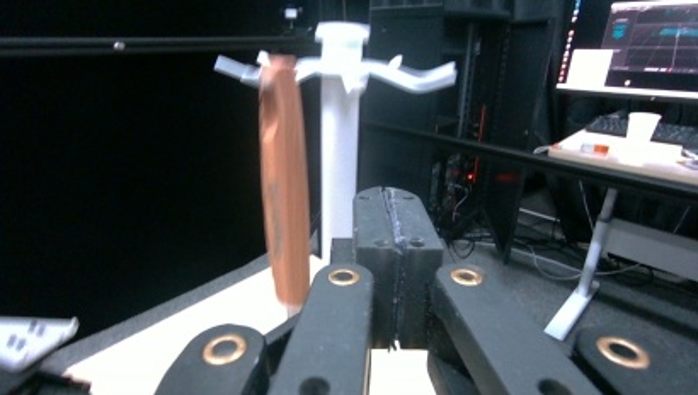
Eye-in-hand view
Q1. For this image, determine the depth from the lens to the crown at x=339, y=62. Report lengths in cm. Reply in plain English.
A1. The camera is separated from the crown at x=339, y=62 by 16.9 cm.

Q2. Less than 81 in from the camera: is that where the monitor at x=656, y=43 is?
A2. Yep.

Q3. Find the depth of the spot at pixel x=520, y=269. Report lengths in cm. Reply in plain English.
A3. The distance from the camera to the spot at pixel x=520, y=269 is 179.0 cm.

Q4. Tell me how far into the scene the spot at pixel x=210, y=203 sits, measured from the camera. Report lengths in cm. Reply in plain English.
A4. The spot at pixel x=210, y=203 sits 138.2 cm from the camera.

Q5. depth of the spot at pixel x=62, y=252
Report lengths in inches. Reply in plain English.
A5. The camera sees the spot at pixel x=62, y=252 at a depth of 42.8 in.

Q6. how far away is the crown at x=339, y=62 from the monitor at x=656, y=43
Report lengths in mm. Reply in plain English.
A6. A string stretched from the monitor at x=656, y=43 to the crown at x=339, y=62 would measure 1470 mm.

